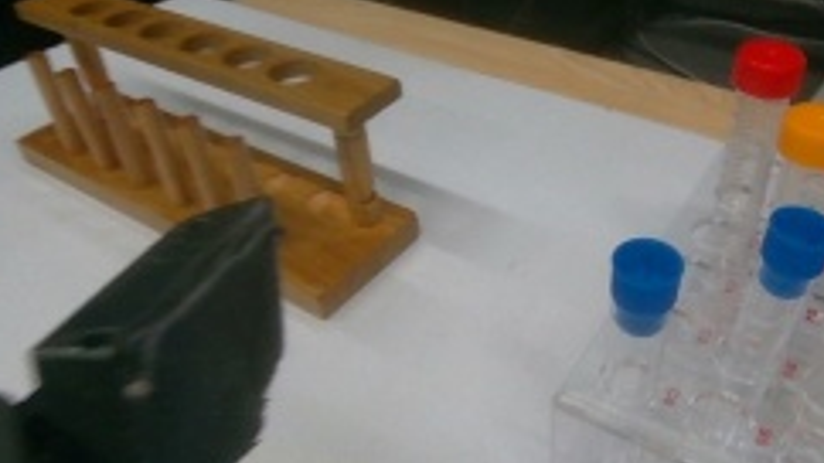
the depth move for the wooden tube rack at pixel 134,154 to reach the red screw cap at pixel 767,73, relative to the camera, is closer
Horizontal move in the image needed to bring the red screw cap at pixel 767,73 to the wooden tube rack at pixel 134,154: left.
The way the wooden tube rack at pixel 134,154 must go, vertically in the frame, to land at the blue cap at pixel 645,260 is down.
from the camera's view, the wooden tube rack at pixel 134,154 is, relative to the blue cap at pixel 645,260, on the left.
